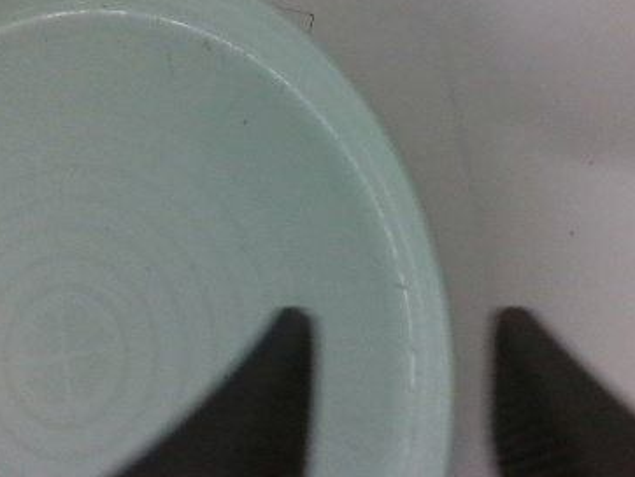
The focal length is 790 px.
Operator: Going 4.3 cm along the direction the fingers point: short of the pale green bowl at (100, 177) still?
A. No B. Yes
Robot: B
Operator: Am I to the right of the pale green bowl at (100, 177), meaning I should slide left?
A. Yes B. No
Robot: A
